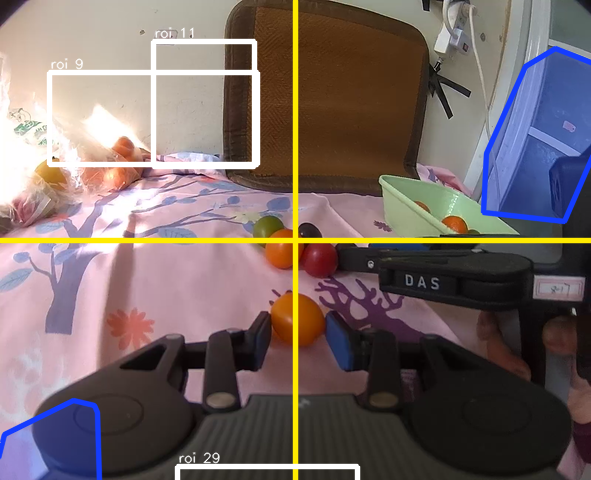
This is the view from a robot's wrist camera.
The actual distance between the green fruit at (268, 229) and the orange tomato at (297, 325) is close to 11.2 centimetres.
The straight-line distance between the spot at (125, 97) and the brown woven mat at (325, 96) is 32.0 centimetres.
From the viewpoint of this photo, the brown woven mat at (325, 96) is 39.9 centimetres away.
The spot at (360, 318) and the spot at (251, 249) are 11.0 centimetres apart.
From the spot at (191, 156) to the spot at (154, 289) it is 27.3 centimetres.
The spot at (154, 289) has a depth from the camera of 17.6 centimetres.
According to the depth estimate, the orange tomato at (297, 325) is 14.0 centimetres from the camera.
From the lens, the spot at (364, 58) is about 37.2 centimetres away.
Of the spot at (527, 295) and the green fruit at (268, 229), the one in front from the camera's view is the spot at (527, 295).
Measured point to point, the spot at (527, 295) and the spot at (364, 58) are 44.6 centimetres apart.
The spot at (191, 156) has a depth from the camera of 37.6 centimetres.
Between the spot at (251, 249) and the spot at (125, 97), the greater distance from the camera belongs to the spot at (125, 97).
